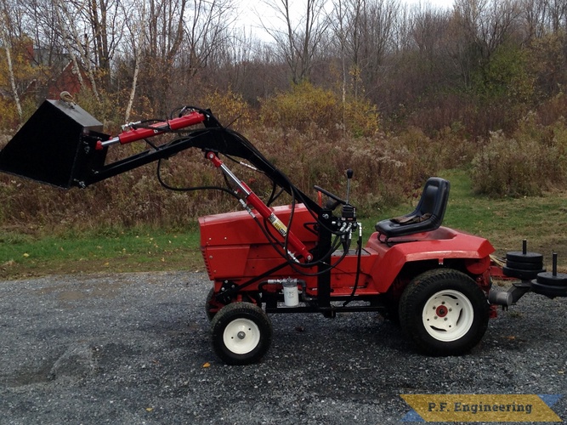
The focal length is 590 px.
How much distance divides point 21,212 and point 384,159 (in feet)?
28.6

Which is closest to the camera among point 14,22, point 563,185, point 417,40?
point 563,185

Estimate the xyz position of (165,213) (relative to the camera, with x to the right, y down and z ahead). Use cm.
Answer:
(-252, 3, 1263)

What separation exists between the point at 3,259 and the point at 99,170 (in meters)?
5.98

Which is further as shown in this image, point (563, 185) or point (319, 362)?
point (563, 185)

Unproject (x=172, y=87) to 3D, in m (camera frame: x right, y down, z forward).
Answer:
(-4.01, -4.52, 21.31)

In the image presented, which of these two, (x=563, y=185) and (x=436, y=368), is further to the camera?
(x=563, y=185)

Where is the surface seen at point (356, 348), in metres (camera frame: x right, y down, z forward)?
(0.68, 1.27, 5.53)

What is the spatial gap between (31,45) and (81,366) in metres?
27.1

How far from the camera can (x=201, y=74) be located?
88.0 feet

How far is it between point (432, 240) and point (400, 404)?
1760 mm

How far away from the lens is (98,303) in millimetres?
7379

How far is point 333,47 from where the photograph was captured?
32.4m

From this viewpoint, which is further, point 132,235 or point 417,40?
point 417,40

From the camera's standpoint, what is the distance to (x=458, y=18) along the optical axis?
36281 millimetres

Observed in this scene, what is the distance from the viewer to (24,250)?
10727mm

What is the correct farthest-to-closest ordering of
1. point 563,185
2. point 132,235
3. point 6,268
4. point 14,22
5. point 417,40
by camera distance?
point 417,40
point 14,22
point 563,185
point 132,235
point 6,268

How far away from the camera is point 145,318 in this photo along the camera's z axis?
21.8 ft

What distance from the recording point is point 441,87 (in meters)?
36.0

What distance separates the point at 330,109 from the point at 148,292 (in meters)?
15.6

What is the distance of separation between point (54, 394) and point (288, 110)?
17985 mm

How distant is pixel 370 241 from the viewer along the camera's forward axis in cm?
612

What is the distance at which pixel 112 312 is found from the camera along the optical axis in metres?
6.94
